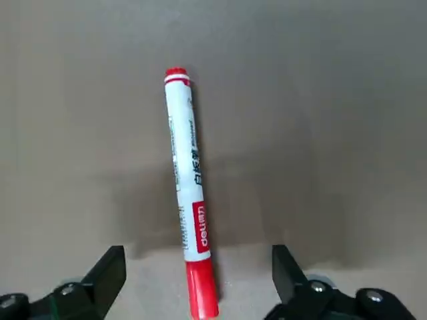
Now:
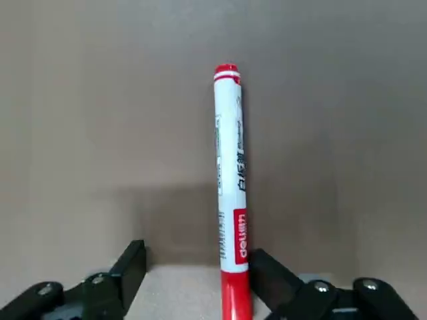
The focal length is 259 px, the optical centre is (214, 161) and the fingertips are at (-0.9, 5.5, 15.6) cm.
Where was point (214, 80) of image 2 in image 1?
[165, 83]
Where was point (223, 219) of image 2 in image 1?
[183, 212]
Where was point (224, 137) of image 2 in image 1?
[177, 136]
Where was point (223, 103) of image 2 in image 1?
[174, 105]
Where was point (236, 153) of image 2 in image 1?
[190, 150]
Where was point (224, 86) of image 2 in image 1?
[174, 89]
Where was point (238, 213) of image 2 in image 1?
[197, 206]
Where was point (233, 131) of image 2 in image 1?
[186, 131]
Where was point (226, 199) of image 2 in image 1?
[184, 194]
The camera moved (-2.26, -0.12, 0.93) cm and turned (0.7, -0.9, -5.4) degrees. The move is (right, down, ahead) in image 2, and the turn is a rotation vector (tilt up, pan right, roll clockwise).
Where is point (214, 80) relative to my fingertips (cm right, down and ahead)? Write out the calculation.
Match in image 1: (165, 83)
Lens distortion: small
Without the rotation = (165, 83) rotated by (-0.7, 0.9, 5.4) degrees = (177, 83)
Parallax in x = 177 − 214 = -37 px
Pixels from centre = 177 − 214 = -37 px
Depth = (focal length × move right − pixels from centre × move ahead) / parallax = (259 × (-2.26) − (-37) × 0.93) / (-37) = (-585.34 − (-34.41)) / (-37) = -550.93 / (-37) = 14.9 cm
Right of the camera = (x − centre x) × depth / focal length = (214 − 214) × 14.9 / 259 = 0.0 cm
Down from the camera = (y − centre y) × depth / focal length = (80 − 161) × 14.9 / 259 = -4.7 cm
Offset = (right, down, depth) − fingertips = (0.0, -4.7, 14.9) − (-0.9, 5.5, 15.6) = (0.9, -10.2, -0.7) cm
Between the fingers? no
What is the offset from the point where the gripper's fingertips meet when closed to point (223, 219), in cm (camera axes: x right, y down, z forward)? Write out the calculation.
Match in image 1: (183, 212)
Lens distortion: small
Without the rotation = (183, 212) rotated by (-0.7, 0.9, 5.4) degrees = (182, 212)
Parallax in x = 182 − 223 = -41 px
Pixels from centre = 182 − 214 = -32 px
Depth = (focal length × move right − pixels from centre × move ahead) / parallax = (259 × (-2.26) − (-32) × 0.93) / (-41) = (-585.34 − (-29.76)) / (-41) = -555.58 / (-41) = 13.6 cm
Right of the camera = (x − centre x) × depth / focal length = (223 − 214) × 13.6 / 259 = 0.5 cm
Down from the camera = (y − centre y) × depth / focal length = (219 − 161) × 13.6 / 259 = 3.0 cm
Offset = (right, down, depth) − fingertips = (0.5, 3.0, 13.6) − (-0.9, 5.5, 15.6) = (1.4, -2.5, -2.0) cm
Between the fingers? no
